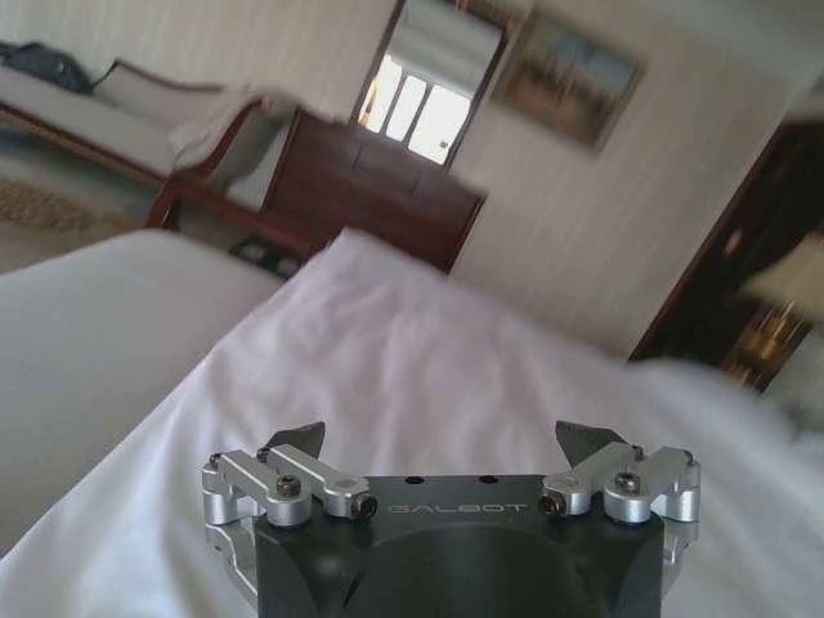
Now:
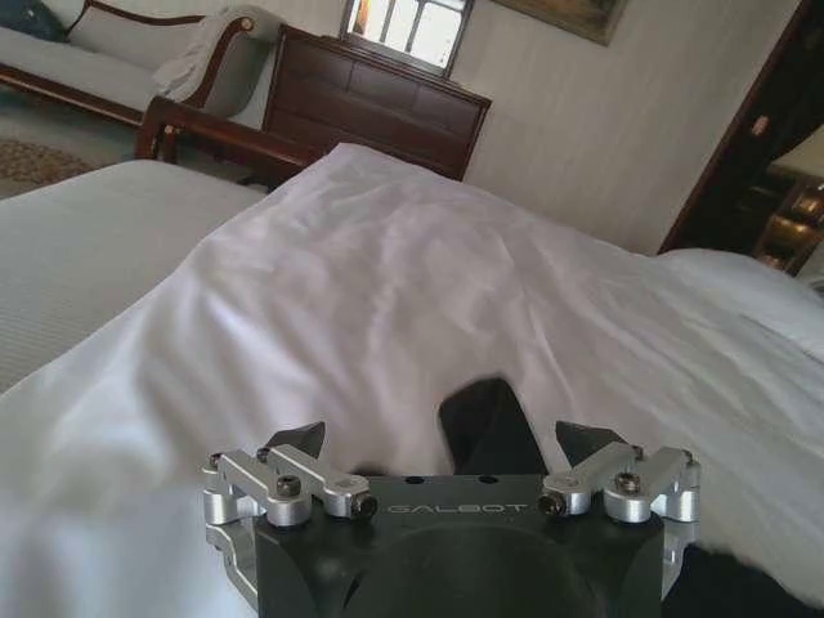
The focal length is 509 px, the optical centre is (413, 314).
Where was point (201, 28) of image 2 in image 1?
[221, 99]
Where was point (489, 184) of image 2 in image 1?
[479, 276]
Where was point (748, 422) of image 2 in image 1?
[721, 574]
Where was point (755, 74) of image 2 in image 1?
[728, 197]
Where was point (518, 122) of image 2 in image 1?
[510, 216]
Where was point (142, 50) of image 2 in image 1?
[161, 111]
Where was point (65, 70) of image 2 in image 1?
[84, 123]
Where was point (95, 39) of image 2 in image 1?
[117, 95]
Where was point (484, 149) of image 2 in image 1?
[476, 237]
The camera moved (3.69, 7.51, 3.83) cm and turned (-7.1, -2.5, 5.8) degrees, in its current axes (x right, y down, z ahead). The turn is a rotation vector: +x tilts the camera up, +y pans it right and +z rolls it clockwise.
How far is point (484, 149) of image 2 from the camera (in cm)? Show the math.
Match in image 1: (476, 237)
Lens distortion: small
Corrected for the turn = (476, 237) rotated by (7.1, 2.5, -5.8) degrees = (489, 163)
Shift in y = 163 − 149 = 14 px
Pixels from centre = 163 − 314 = -151 px
Depth = (focal length × move down − pixels from centre × move ahead) ÷ shift = (509 × 7.51 − (-151) × 3.83) ÷ 14 = (3822.59 − (-578.33)) ÷ 14 = 4400.92 ÷ 14 = 314.4 cm
